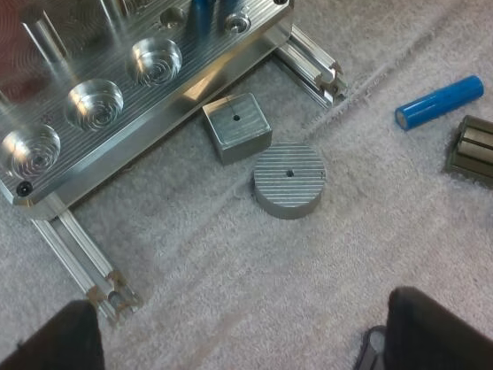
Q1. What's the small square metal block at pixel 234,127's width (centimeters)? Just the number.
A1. 4.2

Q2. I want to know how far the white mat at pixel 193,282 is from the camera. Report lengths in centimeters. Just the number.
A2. 37.5

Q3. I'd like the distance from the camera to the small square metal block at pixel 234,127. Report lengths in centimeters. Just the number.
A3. 39.0

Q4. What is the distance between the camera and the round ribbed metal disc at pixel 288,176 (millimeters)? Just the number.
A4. 374

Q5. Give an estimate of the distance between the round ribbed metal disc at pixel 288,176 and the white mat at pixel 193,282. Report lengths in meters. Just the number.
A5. 0.099

